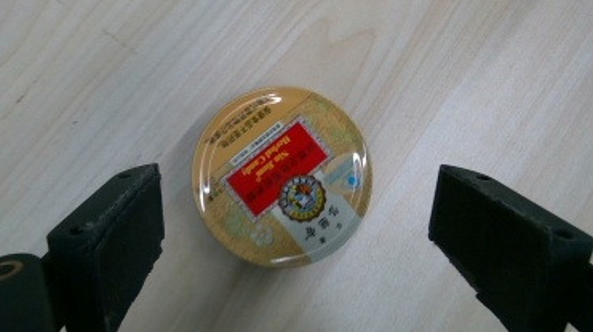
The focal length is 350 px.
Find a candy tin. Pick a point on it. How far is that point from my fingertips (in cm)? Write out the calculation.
Where the fingertips would meet: at (298, 181), depth ~ 11.2 cm
Candy tin: at (282, 177), depth ~ 13.2 cm
Ahead = object depth - fingertip depth = 13.2 - 11.2 = 2.0 cm
Right of the fingertips ~ -0.4 cm
Down from the fingertips ~ 0.0 cm
Total distance = sqrt(ahead**2 + right**2 + down**2) = sqrt(2.0**2 + (-0.4)**2 + 0.0**2) = 2.0 cm
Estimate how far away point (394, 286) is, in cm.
15.3
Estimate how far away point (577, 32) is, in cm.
17.4
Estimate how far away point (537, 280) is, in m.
0.06
